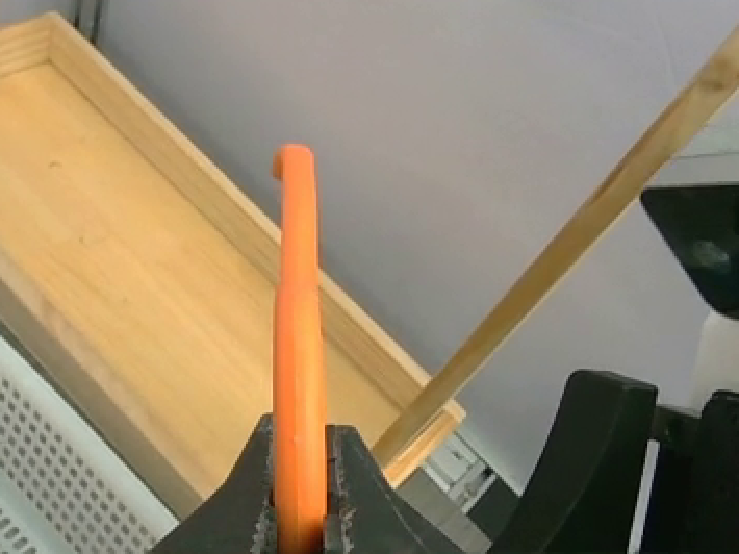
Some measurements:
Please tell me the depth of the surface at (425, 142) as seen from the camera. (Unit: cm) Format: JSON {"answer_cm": 71.6}
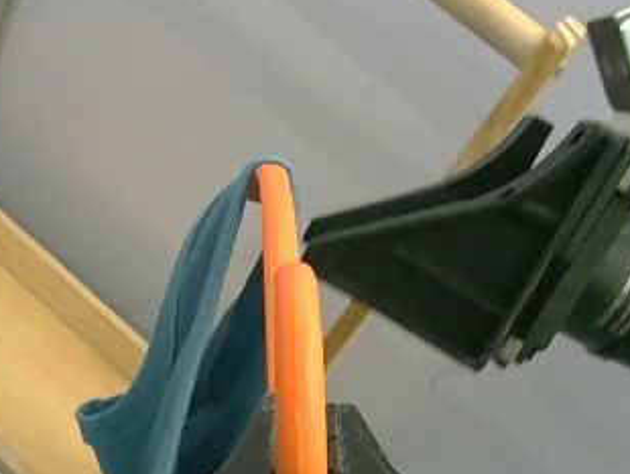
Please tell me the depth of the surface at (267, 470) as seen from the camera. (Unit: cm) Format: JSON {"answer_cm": 10.5}
